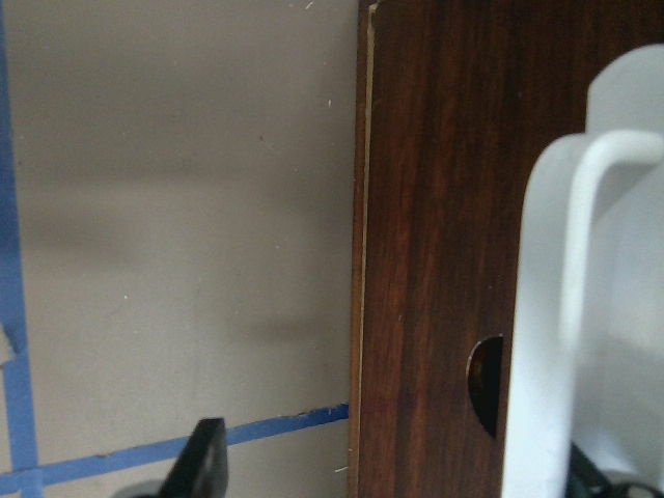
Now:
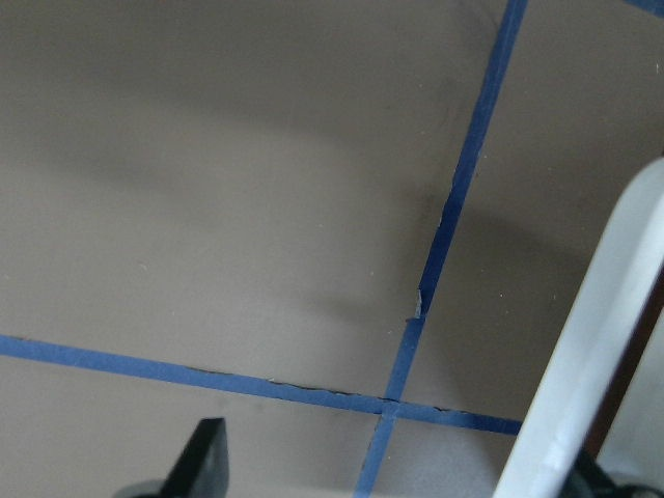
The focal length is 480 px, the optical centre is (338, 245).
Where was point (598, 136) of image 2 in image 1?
[176, 83]
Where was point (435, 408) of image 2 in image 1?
[95, 456]
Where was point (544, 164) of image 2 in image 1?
[116, 129]
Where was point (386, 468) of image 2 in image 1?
out of view
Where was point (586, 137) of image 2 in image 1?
[161, 87]
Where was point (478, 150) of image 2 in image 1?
[11, 131]
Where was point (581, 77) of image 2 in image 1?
[123, 17]
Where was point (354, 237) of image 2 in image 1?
out of view
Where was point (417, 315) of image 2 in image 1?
[14, 357]
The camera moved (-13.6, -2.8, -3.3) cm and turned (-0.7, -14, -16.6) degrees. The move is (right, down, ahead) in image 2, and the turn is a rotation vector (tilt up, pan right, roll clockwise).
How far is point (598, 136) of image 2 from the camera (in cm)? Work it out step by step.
Same point in image 1: (176, 83)
Lens distortion: small
With the camera's turn undone = (176, 83) rotated by (0.7, 14, 16.6) degrees = (348, 61)
Disparity in x = 348 - 598 = -250 px
Pixels from centre = 348 - 338 = 10 px
Depth = (focal length × move right - pixels from centre × move ahead) / disparity = (480 × (-13.6) - 10 × (-3.3)) / (-250) = (-6528 - (-33)) / (-250) = -6495 / (-250) = 26.0 cm
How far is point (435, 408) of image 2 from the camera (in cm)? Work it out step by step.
Same point in image 1: (95, 456)
Lens distortion: small
With the camera's turn undone = (95, 456) rotated by (0.7, 14, 16.6) degrees = (185, 375)
Disparity in x = 185 - 435 = -250 px
Pixels from centre = 185 - 338 = -153 px
Depth = (focal length × move right - pixels from centre × move ahead) / disparity = (480 × (-13.6) - (-153) × (-3.3)) / (-250) = (-6528 - 504.9) / (-250) = -7032.9 / (-250) = 28.1 cm
